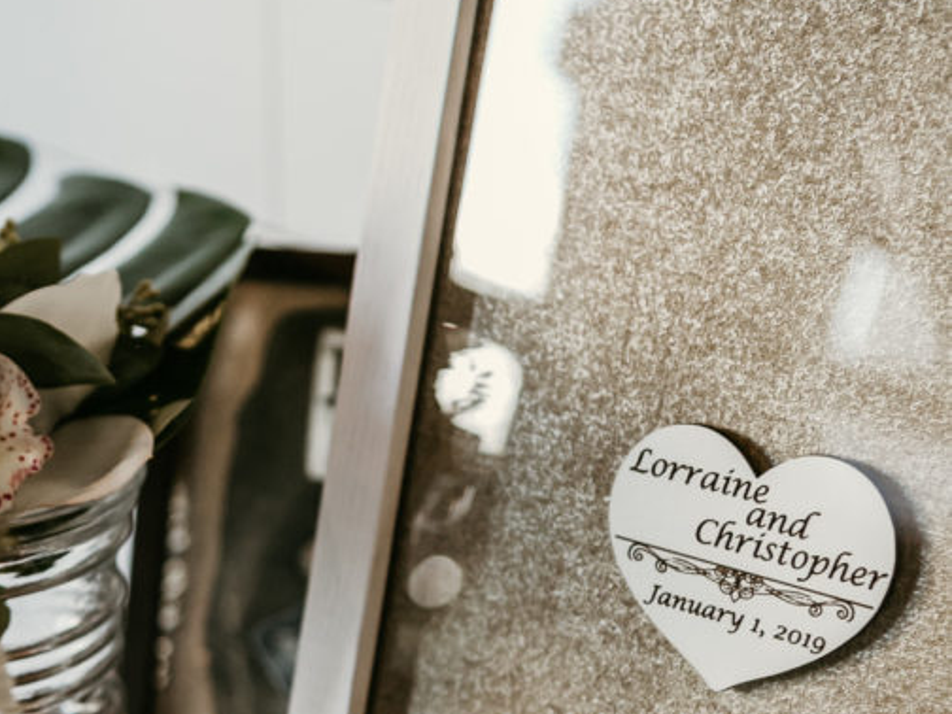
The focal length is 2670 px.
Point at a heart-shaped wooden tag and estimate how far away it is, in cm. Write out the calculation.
Pixel: (747, 552)
Endpoints: (612, 501), (879, 603)
Size in pixels = √((879 − 612)² + (603 − 501)²) = 286 px
Real size ≈ 7.5 cm
Distance = focal length × real size / size in pixels = 2670 × 7.5 / 286 = 70.0 cm
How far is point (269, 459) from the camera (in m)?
0.910
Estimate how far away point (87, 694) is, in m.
0.826
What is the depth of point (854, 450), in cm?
67.9
